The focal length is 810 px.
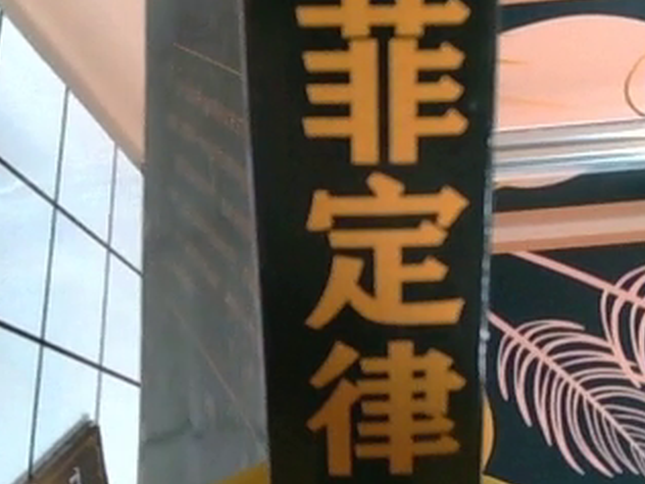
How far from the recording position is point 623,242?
78.6cm

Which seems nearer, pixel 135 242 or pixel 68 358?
pixel 68 358

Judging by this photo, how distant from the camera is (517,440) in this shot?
2.453 feet

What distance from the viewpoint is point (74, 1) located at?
57.9 cm

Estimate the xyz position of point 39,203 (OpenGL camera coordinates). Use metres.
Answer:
(-0.196, 0.027, -0.570)

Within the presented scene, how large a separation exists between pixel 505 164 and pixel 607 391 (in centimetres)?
24.8

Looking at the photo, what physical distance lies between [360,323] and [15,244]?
52.5 cm

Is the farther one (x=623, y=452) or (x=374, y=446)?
(x=623, y=452)

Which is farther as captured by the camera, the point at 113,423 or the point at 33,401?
the point at 113,423

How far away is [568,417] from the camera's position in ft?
2.44

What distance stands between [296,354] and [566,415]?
0.75m

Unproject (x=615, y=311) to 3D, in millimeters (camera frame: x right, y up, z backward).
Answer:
(283, -67, -766)

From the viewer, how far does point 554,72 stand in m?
0.70

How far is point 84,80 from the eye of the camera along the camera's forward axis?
2.145ft

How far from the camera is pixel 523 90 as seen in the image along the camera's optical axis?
2.400 ft

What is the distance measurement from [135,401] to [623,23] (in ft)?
1.71

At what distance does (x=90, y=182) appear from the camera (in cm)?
65.6
